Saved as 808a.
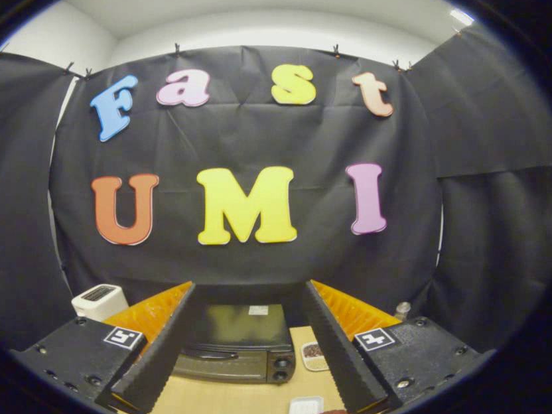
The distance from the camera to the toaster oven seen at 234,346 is 0.335 metres.
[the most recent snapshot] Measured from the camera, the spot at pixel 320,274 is 0.745 metres away.
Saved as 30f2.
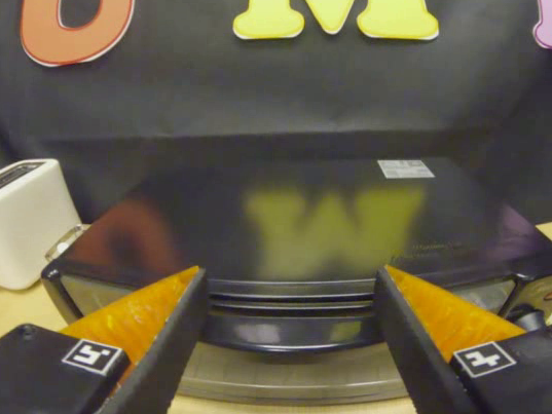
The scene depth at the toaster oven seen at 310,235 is 0.215 metres.
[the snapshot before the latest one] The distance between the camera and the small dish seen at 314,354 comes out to 0.476 metres.
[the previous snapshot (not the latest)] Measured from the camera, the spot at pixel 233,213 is 0.744 metres away.
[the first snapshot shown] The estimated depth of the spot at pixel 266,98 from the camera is 0.762 metres.
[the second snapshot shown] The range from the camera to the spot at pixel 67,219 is 0.501 metres.
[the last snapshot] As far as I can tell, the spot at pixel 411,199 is 0.253 metres from the camera.
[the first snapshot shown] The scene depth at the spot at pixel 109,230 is 0.656 metres.
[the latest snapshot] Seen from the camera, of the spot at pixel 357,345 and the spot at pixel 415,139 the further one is the spot at pixel 415,139.
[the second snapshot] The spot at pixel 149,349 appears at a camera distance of 0.092 metres.
